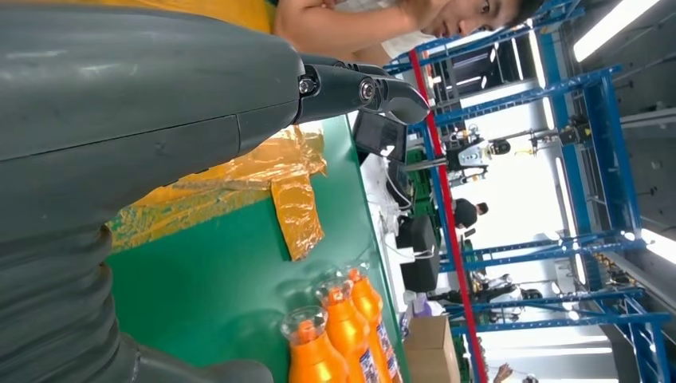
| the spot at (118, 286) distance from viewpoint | 26 centimeters |
